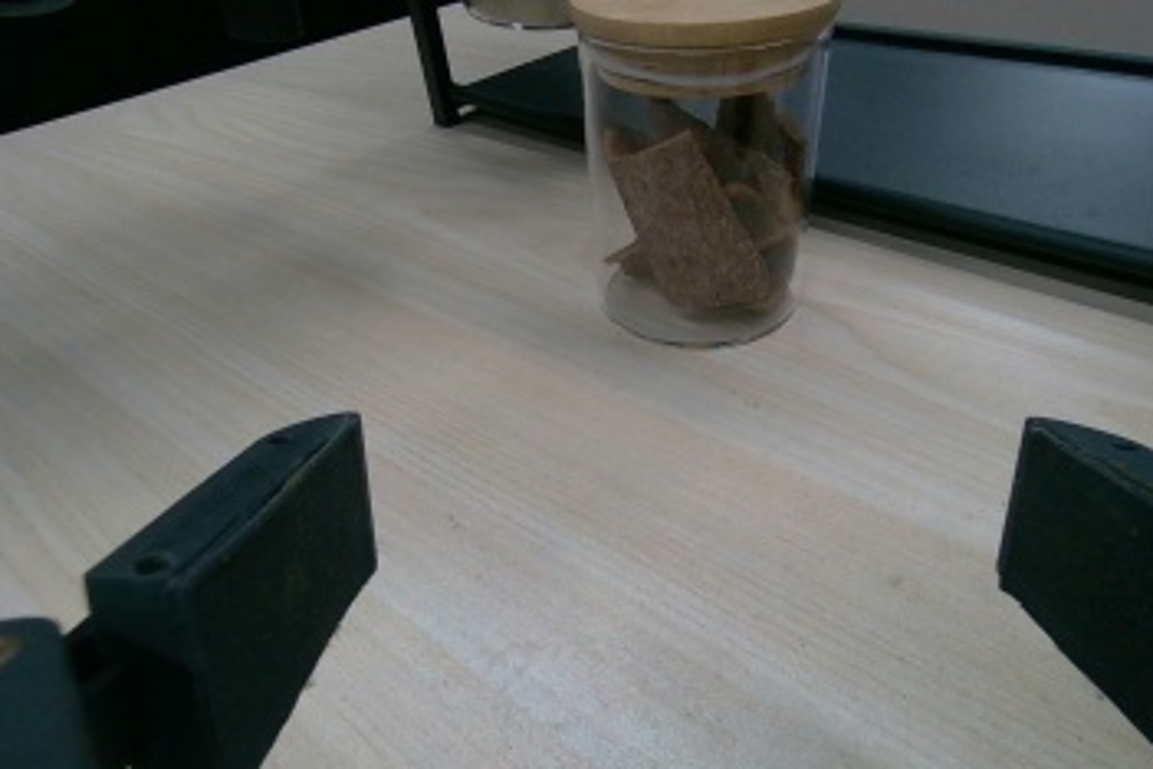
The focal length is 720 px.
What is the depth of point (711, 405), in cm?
19.0
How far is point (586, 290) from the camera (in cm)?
23.7
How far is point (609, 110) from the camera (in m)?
0.18
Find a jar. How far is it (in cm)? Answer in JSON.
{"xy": [701, 67], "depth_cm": 16.2}
